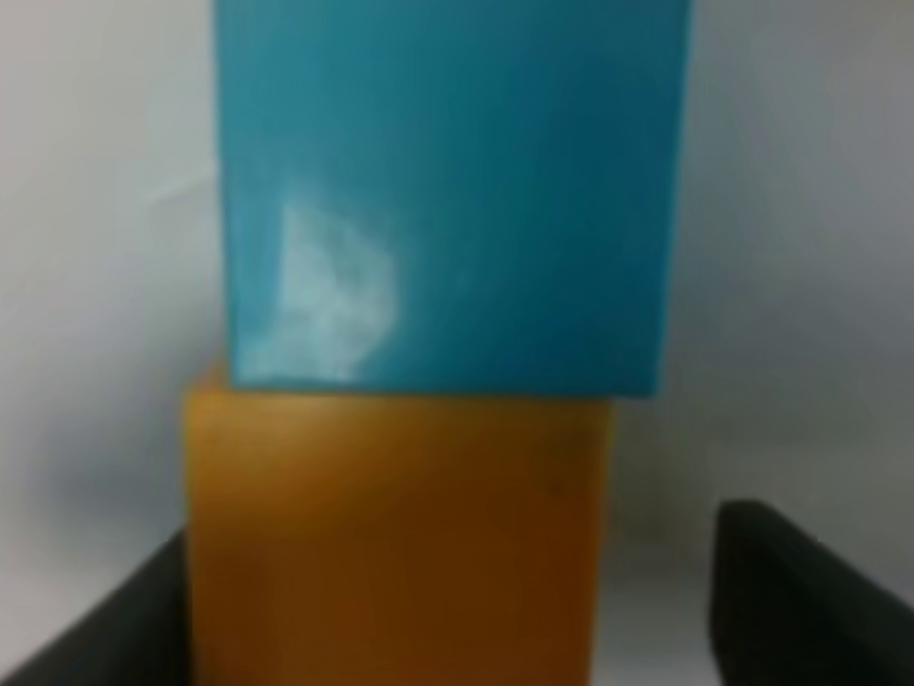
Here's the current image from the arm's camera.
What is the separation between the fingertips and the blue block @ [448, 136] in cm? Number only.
5.9
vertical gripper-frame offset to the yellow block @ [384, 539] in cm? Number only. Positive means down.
-1.6
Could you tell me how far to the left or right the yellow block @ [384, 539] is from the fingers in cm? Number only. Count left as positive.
0.9
